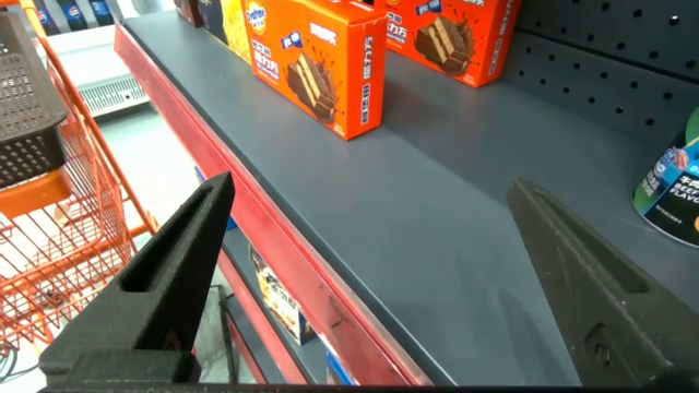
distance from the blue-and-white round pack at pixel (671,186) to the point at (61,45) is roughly 76.4 inches
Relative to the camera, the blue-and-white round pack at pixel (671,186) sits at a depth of 9.7 inches.
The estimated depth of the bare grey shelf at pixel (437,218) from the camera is 10.5 inches.
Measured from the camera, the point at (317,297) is 9.7 inches away.
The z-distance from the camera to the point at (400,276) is 9.2 inches.
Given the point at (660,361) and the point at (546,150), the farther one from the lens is the point at (546,150).
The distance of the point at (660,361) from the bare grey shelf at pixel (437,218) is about 7.9 inches.
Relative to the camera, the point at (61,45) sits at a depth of 57.7 inches.
